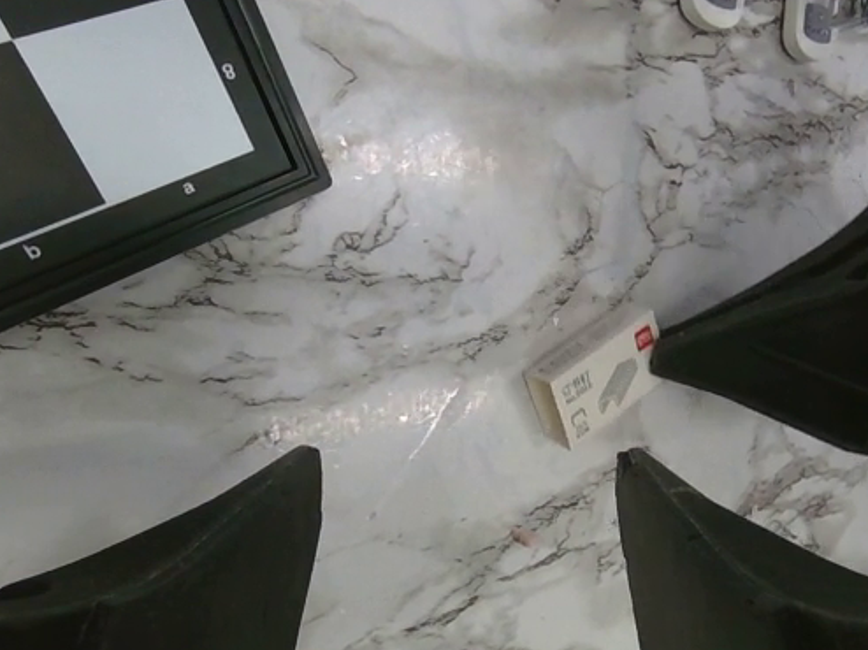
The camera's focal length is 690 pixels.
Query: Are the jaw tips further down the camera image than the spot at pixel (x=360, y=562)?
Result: no
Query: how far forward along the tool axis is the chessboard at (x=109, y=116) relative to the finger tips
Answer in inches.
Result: 2.3
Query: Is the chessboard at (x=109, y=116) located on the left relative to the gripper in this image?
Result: yes
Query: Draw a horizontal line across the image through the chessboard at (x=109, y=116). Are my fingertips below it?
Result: yes
